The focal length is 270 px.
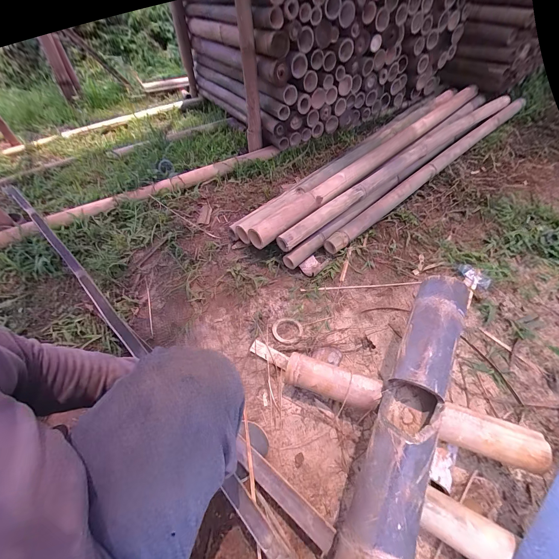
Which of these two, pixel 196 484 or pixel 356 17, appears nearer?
pixel 196 484

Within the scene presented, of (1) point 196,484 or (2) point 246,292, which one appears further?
(2) point 246,292

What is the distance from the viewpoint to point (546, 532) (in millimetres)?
410

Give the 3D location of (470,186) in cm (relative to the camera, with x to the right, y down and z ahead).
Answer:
(81.4, -39.8, 115.5)

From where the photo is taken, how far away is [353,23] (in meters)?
1.211

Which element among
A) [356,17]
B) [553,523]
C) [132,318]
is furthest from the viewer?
[356,17]

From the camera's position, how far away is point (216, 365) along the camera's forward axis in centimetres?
29.6

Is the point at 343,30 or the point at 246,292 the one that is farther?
the point at 343,30

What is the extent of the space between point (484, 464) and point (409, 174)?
104.3cm

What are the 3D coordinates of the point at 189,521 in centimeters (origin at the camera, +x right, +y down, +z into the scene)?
(-9.2, 24.8, 27.8)

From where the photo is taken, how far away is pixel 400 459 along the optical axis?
16.67 inches

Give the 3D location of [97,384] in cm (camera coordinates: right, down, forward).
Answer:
(-27.9, 16.1, 41.7)

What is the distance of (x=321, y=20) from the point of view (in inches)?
45.24

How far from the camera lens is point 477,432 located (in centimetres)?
49.5

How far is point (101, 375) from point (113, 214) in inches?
34.21

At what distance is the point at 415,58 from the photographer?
1502 mm

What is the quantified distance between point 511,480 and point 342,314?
484mm

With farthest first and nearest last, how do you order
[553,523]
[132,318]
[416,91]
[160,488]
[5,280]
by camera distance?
1. [416,91]
2. [5,280]
3. [132,318]
4. [553,523]
5. [160,488]

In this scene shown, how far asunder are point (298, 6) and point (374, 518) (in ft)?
5.226

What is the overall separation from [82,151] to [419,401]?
1953 mm

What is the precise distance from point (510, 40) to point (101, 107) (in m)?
2.680

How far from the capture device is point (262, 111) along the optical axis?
1.276 metres

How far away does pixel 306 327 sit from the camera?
0.771 metres
